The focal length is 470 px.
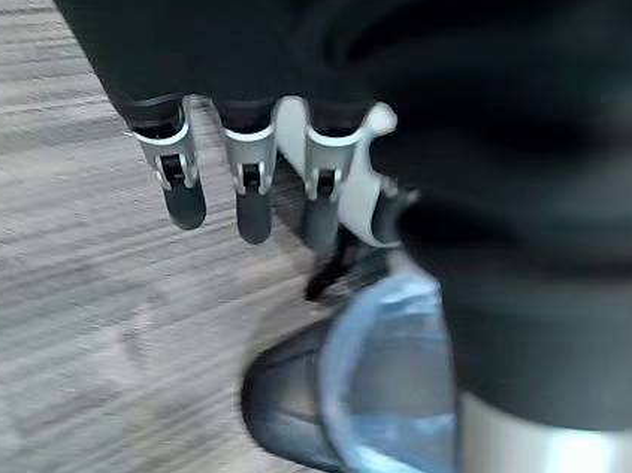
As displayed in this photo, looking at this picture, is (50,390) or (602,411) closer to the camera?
(602,411)

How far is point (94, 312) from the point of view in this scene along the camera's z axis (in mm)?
556

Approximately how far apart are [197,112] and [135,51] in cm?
65.6

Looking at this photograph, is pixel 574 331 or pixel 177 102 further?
pixel 177 102

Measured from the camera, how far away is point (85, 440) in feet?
1.66

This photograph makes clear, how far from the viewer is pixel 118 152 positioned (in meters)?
0.64

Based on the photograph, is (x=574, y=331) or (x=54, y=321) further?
(x=54, y=321)

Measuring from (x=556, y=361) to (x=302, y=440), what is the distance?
0.49 m

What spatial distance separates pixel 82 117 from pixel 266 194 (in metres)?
0.54

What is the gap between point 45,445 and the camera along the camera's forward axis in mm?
487

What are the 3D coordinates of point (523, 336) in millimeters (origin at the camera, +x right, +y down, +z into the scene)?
(31, 15, 68)

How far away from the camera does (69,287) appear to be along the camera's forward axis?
554mm

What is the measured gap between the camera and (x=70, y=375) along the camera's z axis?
52.2 centimetres

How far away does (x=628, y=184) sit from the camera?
1.96 inches

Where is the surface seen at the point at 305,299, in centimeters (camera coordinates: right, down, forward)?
(-1.6, 9.5, 69.7)

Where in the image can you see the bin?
(351,403)

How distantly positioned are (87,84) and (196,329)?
0.35 meters

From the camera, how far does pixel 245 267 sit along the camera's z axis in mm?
669
